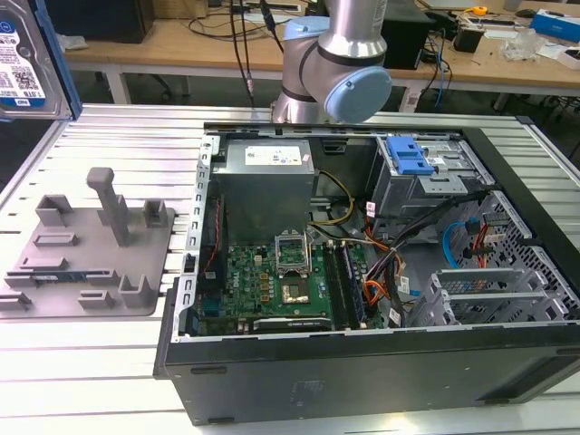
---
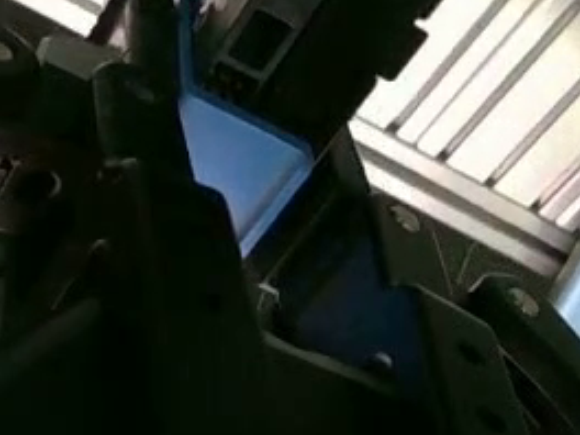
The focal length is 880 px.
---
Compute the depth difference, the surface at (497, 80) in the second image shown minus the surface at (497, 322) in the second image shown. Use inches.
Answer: 16.4
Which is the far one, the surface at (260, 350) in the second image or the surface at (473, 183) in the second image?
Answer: surface at (473, 183) in the second image
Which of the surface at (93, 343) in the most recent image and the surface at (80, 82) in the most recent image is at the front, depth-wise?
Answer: surface at (93, 343) in the most recent image
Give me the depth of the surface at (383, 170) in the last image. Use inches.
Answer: 22.2
